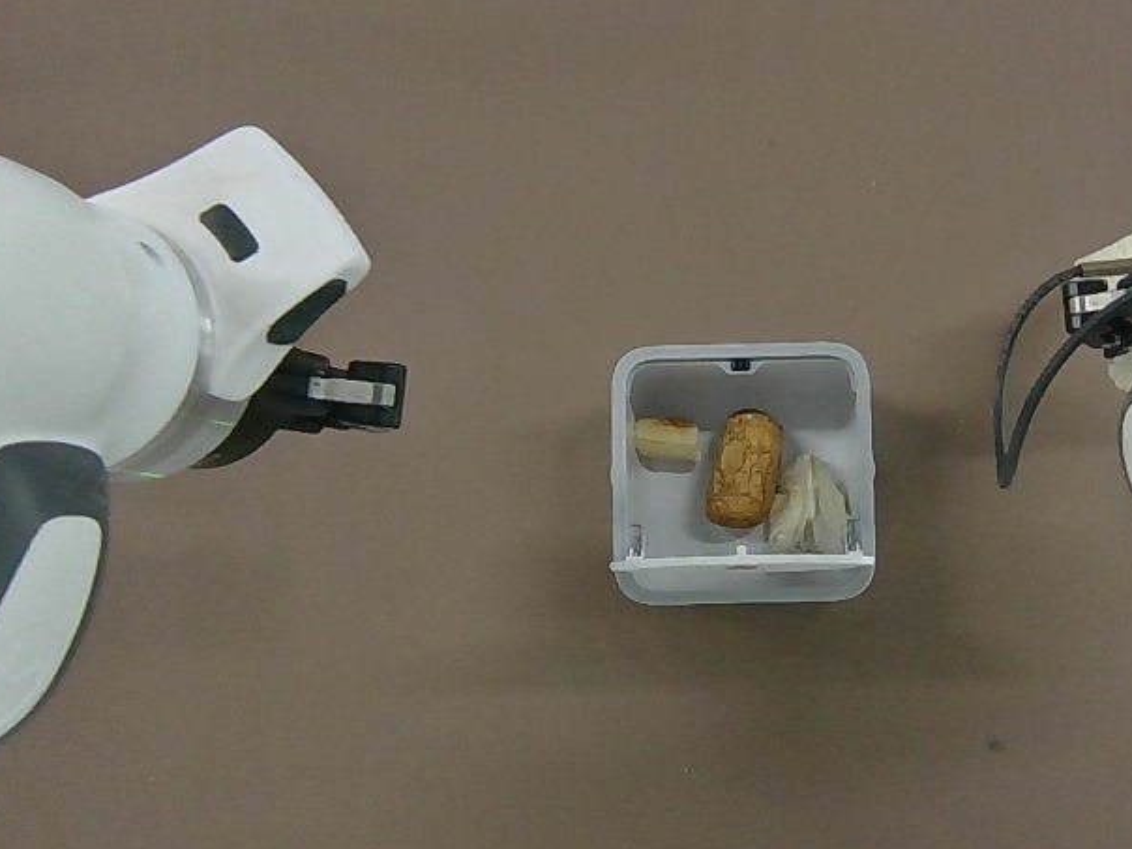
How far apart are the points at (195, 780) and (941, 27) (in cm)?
70.2
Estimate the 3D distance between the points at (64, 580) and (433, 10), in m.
0.643
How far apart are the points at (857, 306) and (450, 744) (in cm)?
39.5
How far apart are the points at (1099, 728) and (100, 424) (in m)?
0.666
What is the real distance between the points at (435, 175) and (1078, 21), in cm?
45.5
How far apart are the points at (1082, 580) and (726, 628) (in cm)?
23.6
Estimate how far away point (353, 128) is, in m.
0.881
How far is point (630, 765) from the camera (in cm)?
83.5
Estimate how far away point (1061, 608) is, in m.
0.842
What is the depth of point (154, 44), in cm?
88.5
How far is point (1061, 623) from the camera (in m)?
0.842
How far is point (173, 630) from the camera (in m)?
0.835
